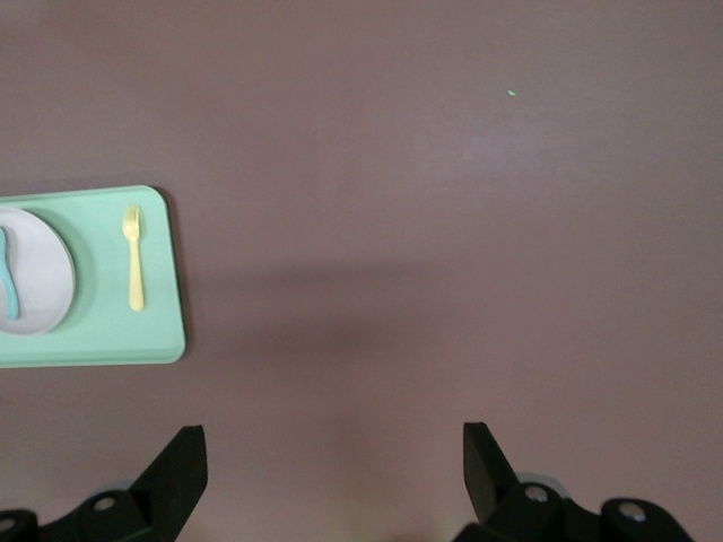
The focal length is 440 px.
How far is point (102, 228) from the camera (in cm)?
64.6
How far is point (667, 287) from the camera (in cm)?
55.8
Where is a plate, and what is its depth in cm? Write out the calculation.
Location: (38, 256)
Edge pixels: (37, 217), (37, 334)
Span in the image = 334 − 217 = 117 px
Actual span ≈ 18.4 cm
Distance = focal length × actual span ÷ span in the image = 440 × 18.4 ÷ 117 = 69.2 cm
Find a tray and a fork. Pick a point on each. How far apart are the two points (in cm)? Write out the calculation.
Tray: at (102, 332), depth ≈ 67.5 cm
Fork: at (131, 219), depth ≈ 63.4 cm
Difference across the image ≈ 18.4 cm
Depth difference = 67.5 − 63.4 = 4.1 cm
Distance = √(difference across the image² + depth difference²) = √(18.4² + 4.1²) = 18.9 cm
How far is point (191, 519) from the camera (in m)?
0.720
